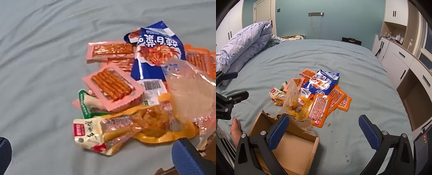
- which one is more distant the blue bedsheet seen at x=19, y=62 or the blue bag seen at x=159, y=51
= blue bedsheet
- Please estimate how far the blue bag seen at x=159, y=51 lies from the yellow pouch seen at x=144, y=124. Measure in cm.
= 14.4
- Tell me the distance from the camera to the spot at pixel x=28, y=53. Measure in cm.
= 42.7
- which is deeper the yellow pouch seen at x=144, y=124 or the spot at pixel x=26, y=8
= spot at pixel x=26, y=8
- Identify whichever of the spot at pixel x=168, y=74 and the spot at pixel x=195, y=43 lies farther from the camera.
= spot at pixel x=195, y=43
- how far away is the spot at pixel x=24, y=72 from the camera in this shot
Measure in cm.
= 38.7
